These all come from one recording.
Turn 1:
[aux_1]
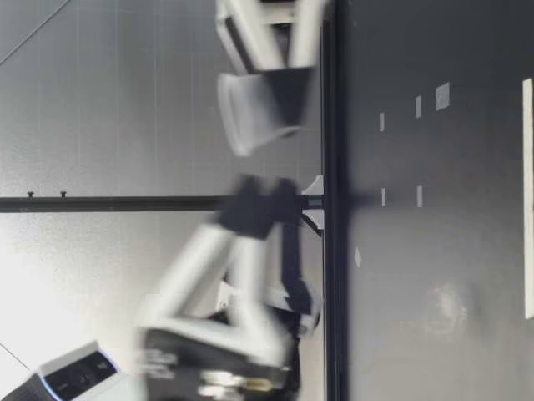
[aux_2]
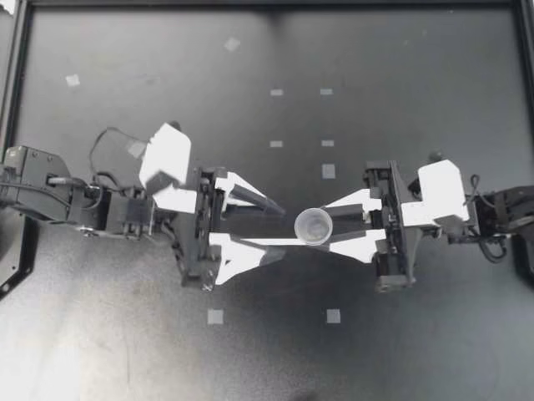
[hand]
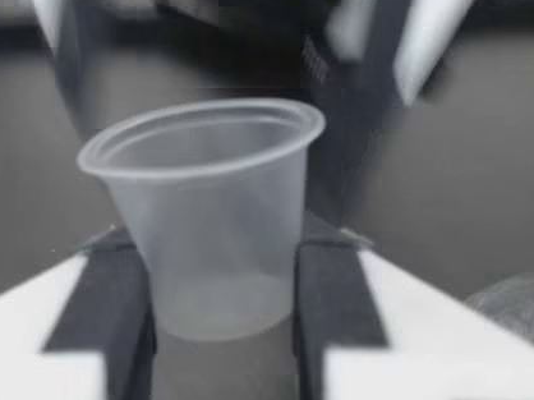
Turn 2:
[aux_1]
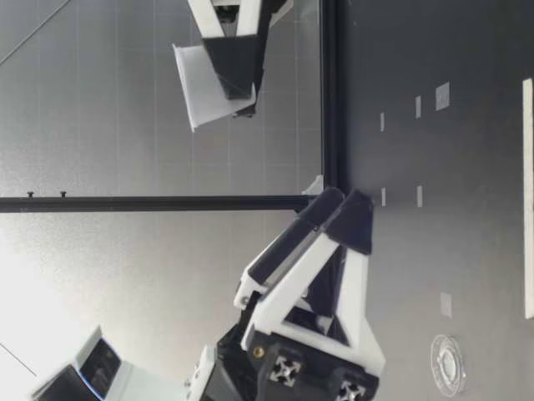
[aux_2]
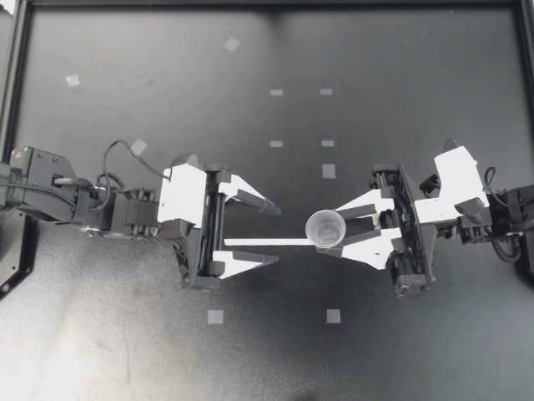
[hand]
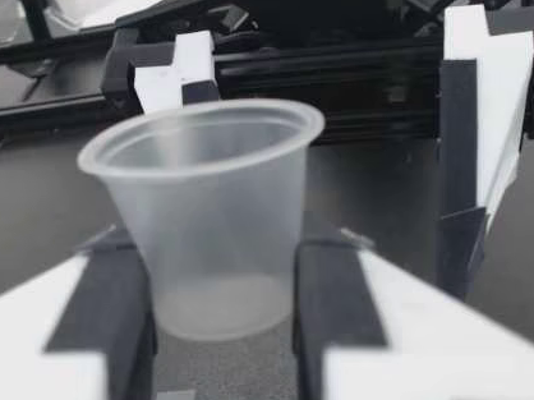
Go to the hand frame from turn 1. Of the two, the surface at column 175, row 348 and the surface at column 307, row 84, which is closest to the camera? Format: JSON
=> {"value": "surface at column 175, row 348"}
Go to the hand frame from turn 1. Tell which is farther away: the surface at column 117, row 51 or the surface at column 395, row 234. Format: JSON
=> {"value": "surface at column 117, row 51"}
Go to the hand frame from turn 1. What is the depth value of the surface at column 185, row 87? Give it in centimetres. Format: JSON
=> {"value_cm": 55.7}
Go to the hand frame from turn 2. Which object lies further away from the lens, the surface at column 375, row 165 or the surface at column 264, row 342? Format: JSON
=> {"value": "surface at column 375, row 165"}
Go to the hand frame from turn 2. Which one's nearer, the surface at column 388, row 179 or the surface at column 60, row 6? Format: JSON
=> {"value": "surface at column 388, row 179"}
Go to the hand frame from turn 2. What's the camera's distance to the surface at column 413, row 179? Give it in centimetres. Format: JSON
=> {"value_cm": 51.7}
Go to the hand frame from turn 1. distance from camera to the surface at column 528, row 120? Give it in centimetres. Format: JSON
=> {"value_cm": 50.5}
